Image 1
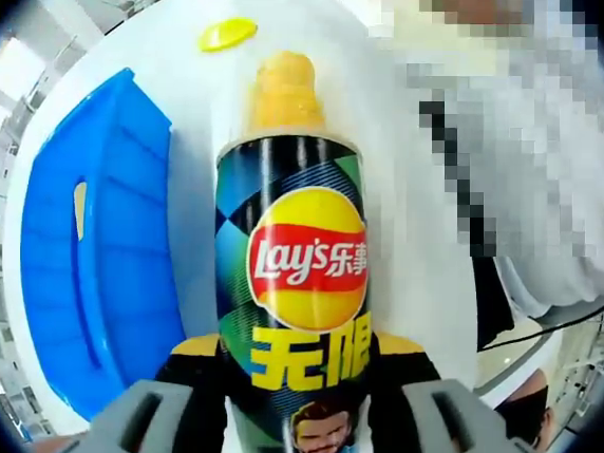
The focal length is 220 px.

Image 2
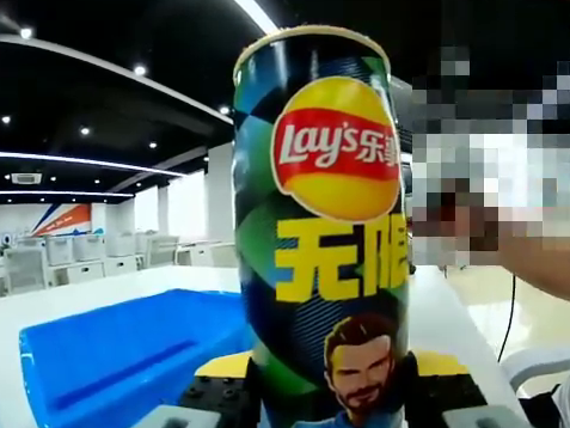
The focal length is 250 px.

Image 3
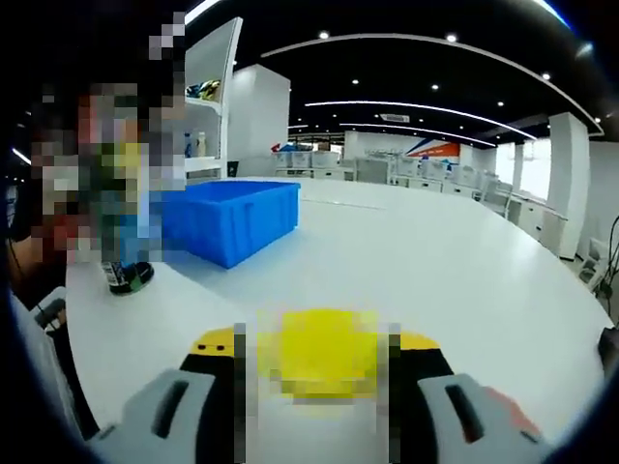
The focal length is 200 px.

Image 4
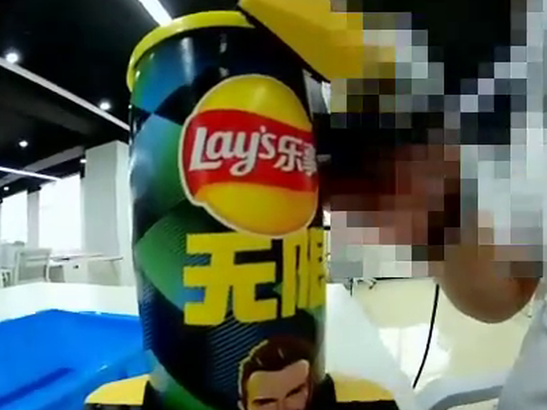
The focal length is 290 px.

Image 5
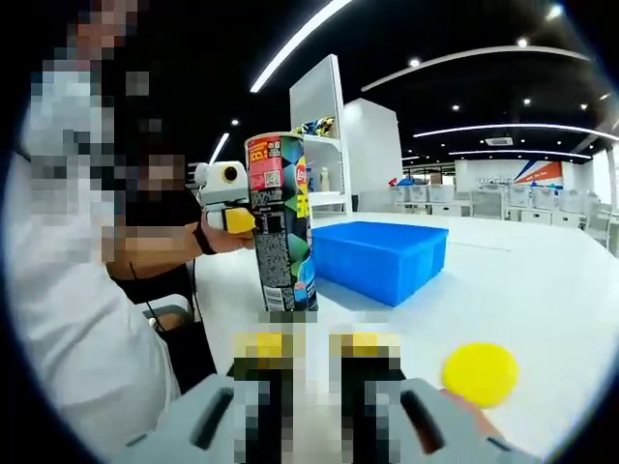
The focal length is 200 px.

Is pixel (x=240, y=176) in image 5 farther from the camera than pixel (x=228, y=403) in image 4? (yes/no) yes
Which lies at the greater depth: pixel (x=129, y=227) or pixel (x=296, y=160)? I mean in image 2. pixel (x=129, y=227)
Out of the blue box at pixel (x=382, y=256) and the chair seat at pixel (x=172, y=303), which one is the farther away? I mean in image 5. the chair seat
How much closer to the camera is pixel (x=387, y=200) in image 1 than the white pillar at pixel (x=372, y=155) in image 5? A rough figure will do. 276 cm
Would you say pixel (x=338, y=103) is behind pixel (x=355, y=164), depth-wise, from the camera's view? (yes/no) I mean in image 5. no
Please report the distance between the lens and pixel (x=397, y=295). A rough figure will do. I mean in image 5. 22 cm
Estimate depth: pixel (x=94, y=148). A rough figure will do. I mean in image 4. 398 cm
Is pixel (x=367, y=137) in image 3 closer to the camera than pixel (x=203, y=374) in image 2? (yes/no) no
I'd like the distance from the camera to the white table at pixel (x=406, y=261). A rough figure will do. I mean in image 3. 23 cm
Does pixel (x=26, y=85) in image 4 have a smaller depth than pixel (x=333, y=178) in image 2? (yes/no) no
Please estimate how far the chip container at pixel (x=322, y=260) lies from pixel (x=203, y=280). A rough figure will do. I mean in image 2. 76 cm
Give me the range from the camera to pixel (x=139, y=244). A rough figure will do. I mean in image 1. 10 cm
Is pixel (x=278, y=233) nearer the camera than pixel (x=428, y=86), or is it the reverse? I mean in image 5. pixel (x=278, y=233)
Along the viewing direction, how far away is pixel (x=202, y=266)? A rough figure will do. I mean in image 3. 21 cm
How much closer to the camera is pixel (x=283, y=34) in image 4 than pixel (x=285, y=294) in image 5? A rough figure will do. 14 cm
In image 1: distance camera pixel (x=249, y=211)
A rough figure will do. 7 cm
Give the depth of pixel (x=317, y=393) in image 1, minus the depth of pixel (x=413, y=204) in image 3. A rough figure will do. -50 cm
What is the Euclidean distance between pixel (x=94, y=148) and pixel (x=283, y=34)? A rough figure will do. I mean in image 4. 497 cm
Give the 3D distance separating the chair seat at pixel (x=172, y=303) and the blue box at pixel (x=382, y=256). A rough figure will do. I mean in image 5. 48 cm
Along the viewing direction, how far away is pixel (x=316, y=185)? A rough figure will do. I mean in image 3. 84 cm
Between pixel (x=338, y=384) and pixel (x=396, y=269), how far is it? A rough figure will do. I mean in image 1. 8 cm
